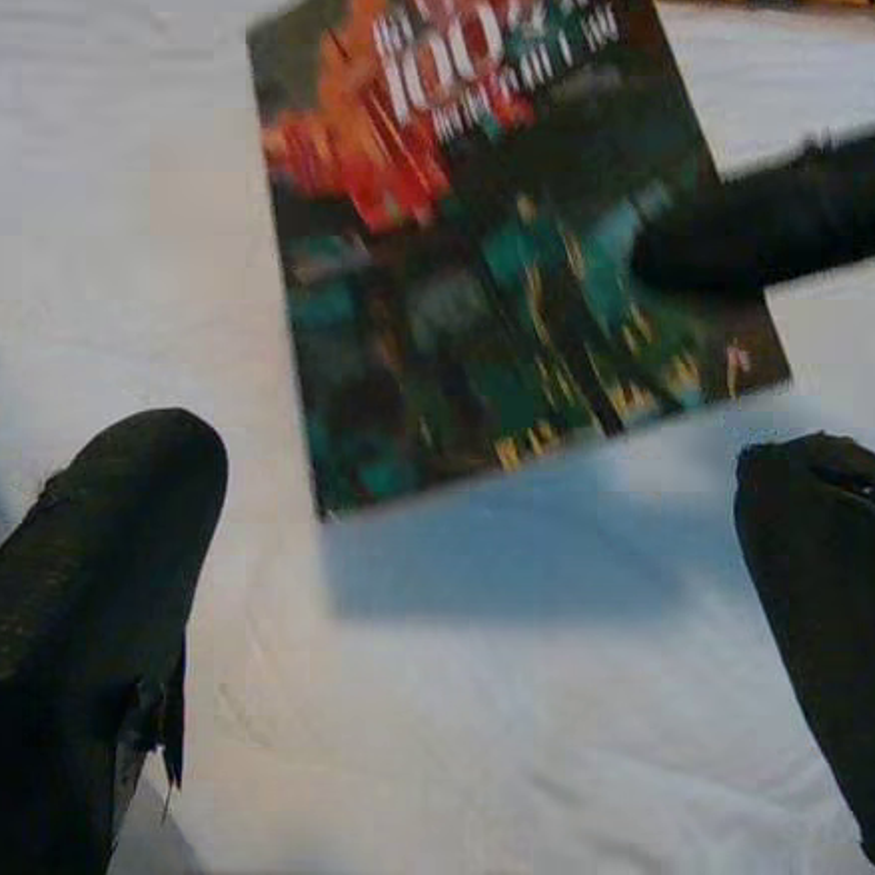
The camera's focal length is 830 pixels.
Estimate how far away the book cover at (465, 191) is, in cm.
25.9
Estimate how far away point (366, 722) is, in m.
0.280
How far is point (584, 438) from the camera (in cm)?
22.0
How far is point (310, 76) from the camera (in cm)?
28.7
